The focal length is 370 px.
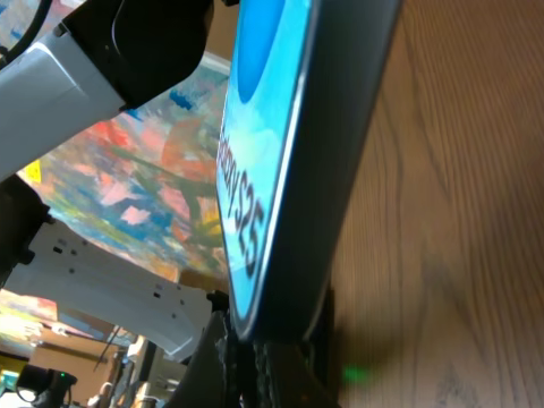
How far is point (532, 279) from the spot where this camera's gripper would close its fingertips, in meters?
0.266

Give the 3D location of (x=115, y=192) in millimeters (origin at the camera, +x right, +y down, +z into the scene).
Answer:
(-541, -41, 1218)

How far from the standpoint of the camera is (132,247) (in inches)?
60.50

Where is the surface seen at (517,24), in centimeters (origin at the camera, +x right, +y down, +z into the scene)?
(23.0, -17.0, 37.0)

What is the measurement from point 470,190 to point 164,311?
32.3 cm

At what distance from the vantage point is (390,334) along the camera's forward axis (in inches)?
15.06

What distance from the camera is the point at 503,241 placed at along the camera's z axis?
307mm

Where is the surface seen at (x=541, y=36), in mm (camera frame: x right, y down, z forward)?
(232, -145, 342)

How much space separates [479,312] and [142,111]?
0.848 meters

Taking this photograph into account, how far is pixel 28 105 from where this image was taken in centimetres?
19.8

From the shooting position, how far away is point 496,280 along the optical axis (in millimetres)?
301

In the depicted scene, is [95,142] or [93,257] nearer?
[93,257]

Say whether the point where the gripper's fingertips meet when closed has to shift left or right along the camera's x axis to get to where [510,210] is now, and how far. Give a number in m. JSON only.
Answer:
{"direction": "right", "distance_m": 0.198}

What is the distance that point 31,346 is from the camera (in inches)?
135.31

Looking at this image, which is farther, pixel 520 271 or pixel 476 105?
pixel 476 105

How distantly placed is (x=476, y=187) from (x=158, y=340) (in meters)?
0.349

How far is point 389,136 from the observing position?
1.659 feet

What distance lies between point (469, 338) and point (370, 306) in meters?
0.129

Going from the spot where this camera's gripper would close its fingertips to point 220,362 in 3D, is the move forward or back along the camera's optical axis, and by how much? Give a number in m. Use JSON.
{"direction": "back", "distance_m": 0.023}

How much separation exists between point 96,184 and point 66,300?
3.115ft

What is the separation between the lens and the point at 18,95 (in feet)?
0.640

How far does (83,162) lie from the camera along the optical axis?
110.4 cm

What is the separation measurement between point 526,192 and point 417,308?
137 mm

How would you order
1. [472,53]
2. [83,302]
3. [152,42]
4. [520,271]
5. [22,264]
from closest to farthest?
[152,42]
[520,271]
[22,264]
[83,302]
[472,53]

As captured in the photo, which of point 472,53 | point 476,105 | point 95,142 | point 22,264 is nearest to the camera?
point 22,264

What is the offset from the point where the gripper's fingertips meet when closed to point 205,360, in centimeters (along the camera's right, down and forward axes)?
(-0.3, -0.4, -2.4)

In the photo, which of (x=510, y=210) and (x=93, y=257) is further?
(x=93, y=257)
